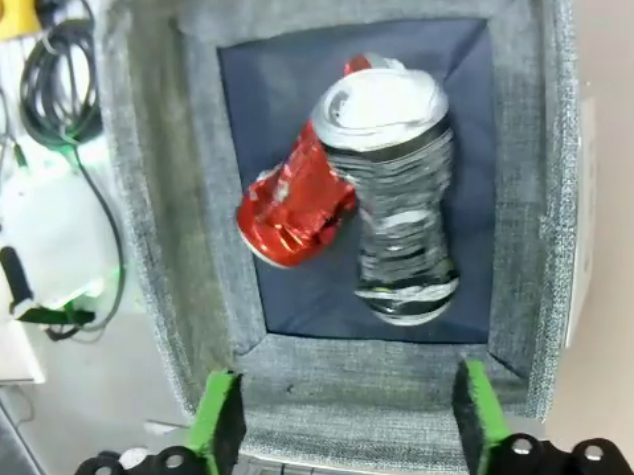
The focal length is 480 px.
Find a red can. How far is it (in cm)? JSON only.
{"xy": [295, 203], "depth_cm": 24.8}
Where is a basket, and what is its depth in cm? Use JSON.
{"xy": [163, 196], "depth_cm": 26.7}
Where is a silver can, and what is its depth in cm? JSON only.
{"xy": [393, 196], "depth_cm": 24.1}
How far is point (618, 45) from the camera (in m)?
0.215
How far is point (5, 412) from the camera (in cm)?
194.6
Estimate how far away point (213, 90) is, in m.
0.281
